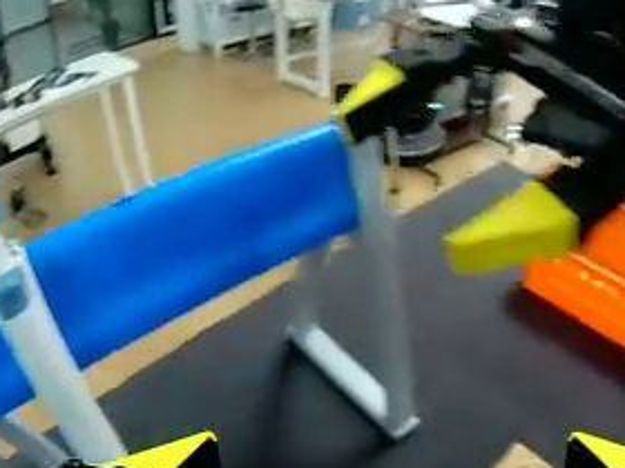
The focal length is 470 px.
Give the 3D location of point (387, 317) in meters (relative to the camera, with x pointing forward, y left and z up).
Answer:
(0.330, -0.053, -0.060)

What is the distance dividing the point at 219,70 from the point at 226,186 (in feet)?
12.986

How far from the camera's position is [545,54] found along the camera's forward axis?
0.184 meters

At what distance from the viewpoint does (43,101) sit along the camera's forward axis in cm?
137.8

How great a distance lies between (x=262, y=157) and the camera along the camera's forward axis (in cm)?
25.5

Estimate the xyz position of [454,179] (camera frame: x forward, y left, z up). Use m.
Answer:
(2.220, -0.681, 0.271)

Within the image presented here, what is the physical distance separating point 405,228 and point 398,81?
0.448 metres

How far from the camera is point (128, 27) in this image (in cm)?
507.1

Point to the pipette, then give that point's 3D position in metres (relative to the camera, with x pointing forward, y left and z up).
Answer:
(32, 333), at (0.172, 0.120, -0.039)

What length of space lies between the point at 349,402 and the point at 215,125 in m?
2.702

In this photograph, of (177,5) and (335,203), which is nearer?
(335,203)

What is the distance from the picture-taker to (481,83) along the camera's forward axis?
8.411 ft

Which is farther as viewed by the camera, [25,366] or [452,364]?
[452,364]

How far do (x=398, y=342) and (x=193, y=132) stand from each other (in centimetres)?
273.3

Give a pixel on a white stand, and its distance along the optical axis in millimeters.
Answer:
(393,313), 330 millimeters

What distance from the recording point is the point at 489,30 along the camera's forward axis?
0.659 ft

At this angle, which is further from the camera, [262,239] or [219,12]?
[219,12]

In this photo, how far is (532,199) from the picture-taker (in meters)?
0.166

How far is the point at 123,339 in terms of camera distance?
9.07 inches
